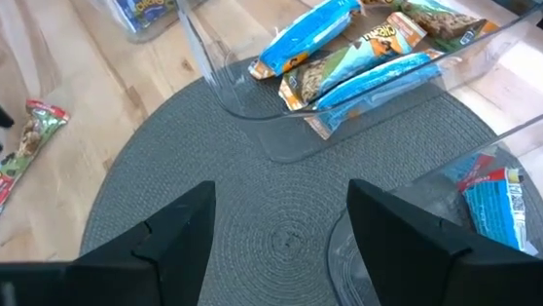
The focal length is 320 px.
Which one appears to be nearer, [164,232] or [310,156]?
[164,232]

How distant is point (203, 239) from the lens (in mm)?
89

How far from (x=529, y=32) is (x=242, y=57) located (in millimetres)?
267

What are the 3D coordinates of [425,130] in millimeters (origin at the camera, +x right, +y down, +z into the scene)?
(129, -19, 270)

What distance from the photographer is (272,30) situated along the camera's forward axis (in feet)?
1.113

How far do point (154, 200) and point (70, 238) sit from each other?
0.086m

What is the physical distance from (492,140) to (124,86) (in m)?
0.357

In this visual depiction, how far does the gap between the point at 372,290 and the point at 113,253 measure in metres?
0.216

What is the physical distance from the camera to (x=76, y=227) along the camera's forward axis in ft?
0.949

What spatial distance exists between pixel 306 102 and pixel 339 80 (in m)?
0.034

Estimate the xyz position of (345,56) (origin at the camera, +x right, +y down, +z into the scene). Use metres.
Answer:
(0.064, -0.084, 0.275)

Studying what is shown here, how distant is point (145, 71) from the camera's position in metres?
0.347

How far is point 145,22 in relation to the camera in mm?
365

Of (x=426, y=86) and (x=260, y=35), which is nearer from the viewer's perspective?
(x=426, y=86)

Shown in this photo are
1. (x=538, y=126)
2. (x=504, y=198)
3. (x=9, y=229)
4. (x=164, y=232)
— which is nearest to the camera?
(x=164, y=232)

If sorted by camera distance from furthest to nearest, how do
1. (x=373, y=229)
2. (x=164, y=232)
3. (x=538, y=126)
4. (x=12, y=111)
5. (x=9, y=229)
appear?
(x=12, y=111)
(x=9, y=229)
(x=538, y=126)
(x=373, y=229)
(x=164, y=232)

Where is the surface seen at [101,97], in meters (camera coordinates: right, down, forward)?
(-0.189, -0.061, 0.343)

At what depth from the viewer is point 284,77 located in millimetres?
292

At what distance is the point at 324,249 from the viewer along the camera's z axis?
0.815 feet

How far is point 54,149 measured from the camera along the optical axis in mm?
327

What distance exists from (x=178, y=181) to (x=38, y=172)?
0.524ft

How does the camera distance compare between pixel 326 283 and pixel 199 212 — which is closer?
pixel 199 212

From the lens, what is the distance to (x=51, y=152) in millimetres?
326
